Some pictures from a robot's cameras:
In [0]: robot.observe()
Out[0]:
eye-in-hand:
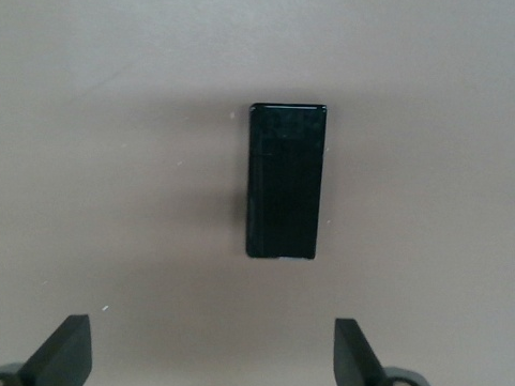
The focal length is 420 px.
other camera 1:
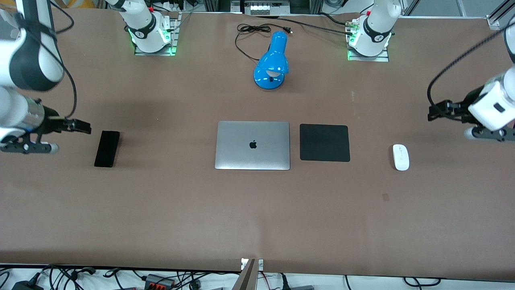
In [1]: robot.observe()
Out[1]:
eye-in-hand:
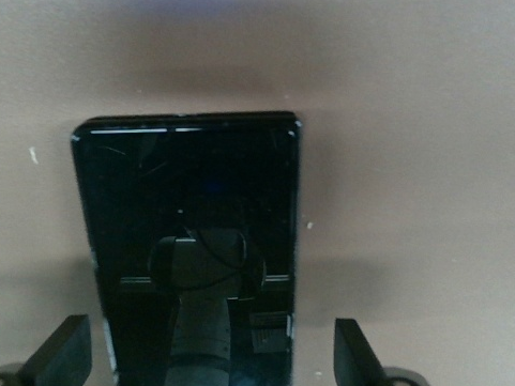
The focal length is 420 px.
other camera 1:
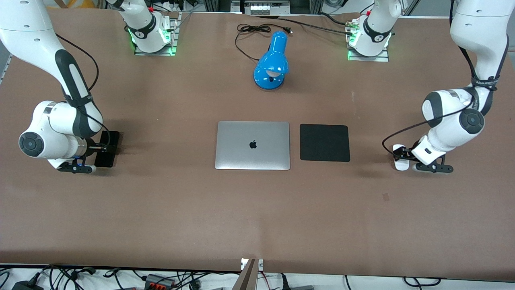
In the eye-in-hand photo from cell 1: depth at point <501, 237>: 0.163 meters.
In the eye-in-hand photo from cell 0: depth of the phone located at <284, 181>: 0.399 meters.
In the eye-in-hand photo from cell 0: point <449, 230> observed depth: 0.438 meters.
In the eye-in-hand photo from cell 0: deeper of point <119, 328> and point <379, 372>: Point <119, 328>.
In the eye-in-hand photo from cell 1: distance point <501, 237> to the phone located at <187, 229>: 0.121 meters.
